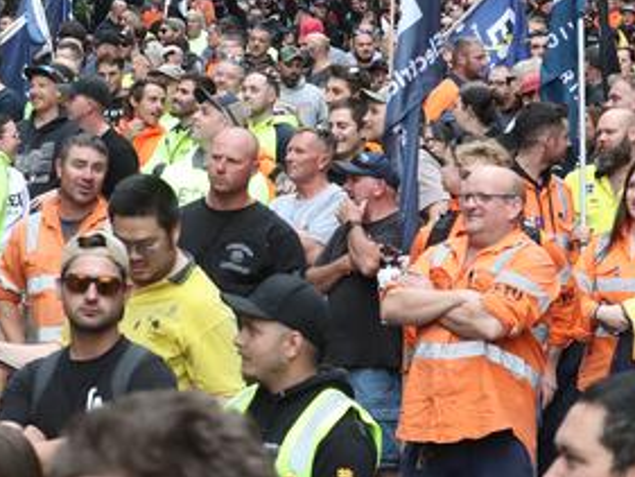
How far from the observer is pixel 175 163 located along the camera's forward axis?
42.1 feet

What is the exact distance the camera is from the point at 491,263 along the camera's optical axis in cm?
804

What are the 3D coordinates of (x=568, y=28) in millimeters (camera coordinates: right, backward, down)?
(1207, -11426, -1011)

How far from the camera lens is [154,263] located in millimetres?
7807

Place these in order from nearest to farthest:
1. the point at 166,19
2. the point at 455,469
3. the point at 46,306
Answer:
the point at 455,469 < the point at 46,306 < the point at 166,19

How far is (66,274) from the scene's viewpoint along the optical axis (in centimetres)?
673

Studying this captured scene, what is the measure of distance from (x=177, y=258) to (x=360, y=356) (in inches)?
87.6

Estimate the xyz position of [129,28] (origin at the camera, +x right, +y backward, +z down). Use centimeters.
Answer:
(-195, -2486, -219)

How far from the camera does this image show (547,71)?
1158 cm

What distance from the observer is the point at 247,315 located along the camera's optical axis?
6.58 metres

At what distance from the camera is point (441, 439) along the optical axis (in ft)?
25.8

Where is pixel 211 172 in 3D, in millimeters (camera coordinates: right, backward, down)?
(-418, -9404, -258)

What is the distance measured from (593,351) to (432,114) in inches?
207

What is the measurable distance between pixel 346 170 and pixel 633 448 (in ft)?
19.0

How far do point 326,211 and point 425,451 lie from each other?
2.96 metres

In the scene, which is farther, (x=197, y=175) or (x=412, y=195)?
(x=197, y=175)

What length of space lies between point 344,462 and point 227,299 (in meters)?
1.28

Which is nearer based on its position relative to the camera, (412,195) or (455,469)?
(455,469)

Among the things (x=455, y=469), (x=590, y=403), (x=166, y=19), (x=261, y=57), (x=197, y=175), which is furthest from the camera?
(x=166, y=19)

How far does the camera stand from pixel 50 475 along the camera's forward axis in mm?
3227

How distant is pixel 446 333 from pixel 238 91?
7.24 meters

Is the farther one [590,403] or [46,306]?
[46,306]

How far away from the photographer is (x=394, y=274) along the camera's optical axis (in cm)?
829
